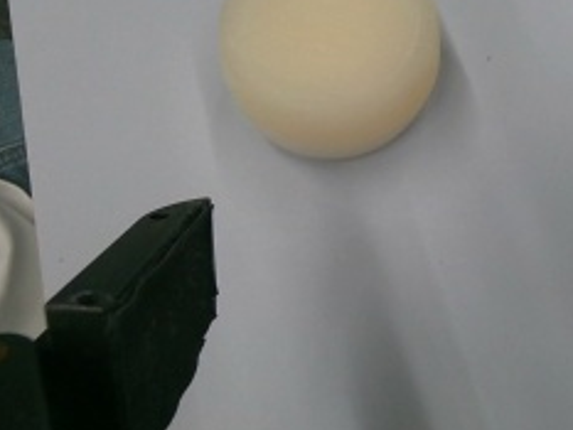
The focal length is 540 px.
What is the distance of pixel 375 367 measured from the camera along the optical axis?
0.498ft

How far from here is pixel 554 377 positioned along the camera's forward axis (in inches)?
5.61

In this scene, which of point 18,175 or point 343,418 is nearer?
point 343,418

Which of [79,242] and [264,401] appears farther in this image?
[79,242]

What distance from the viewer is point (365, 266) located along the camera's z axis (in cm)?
16.1

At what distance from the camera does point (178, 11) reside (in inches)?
7.84

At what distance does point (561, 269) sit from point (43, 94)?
0.597 feet

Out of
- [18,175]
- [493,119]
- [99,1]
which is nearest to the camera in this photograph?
[493,119]

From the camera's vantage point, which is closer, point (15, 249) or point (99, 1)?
point (99, 1)

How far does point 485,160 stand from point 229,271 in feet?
0.287

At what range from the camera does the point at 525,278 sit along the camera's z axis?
151 mm

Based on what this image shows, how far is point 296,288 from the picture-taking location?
162 mm

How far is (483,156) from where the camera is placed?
6.46 inches

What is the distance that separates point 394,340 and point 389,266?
0.85 inches

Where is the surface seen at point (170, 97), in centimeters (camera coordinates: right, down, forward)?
(-3.9, -4.1, 18.9)

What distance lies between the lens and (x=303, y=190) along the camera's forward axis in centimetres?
17.1

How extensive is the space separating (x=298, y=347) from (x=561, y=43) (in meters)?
0.134

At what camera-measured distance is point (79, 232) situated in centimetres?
17.9

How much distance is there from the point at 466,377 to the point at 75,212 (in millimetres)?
131

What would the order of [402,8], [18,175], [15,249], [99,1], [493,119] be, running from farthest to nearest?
1. [18,175]
2. [15,249]
3. [99,1]
4. [493,119]
5. [402,8]

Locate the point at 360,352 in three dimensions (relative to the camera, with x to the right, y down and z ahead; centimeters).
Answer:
(2.2, 4.0, 15.4)

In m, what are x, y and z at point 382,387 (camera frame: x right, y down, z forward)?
(0.027, 0.048, 0.150)

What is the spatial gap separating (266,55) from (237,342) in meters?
0.083
